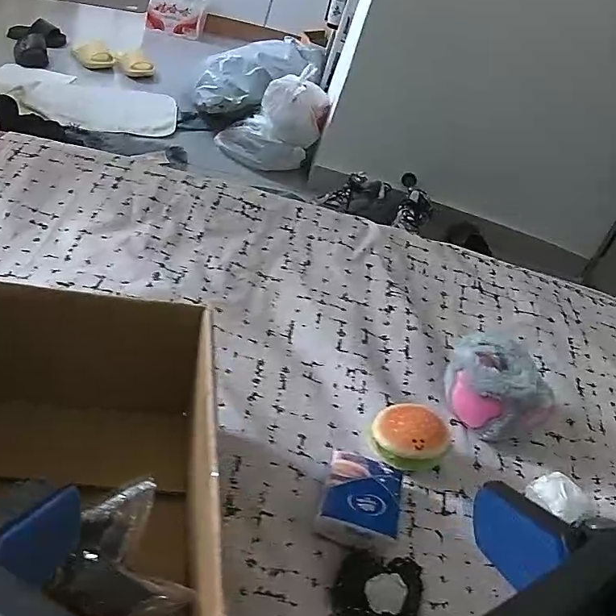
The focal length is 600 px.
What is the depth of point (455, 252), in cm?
67.5
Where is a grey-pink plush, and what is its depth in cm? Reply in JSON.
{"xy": [497, 384], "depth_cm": 44.6}
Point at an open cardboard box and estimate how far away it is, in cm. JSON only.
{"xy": [94, 322], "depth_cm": 35.0}
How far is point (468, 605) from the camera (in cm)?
35.1
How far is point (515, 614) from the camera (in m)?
0.069
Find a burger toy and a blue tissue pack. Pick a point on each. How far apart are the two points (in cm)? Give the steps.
Burger toy: at (410, 436), depth ≈ 41.7 cm
Blue tissue pack: at (360, 505), depth ≈ 36.5 cm
Difference in the image plane ≈ 5.5 cm
Depth difference = 41.7 − 36.5 = 5.2 cm
Distance = √(difference in the image plane² + depth difference²) = √(5.5² + 5.2²) = 7.6 cm
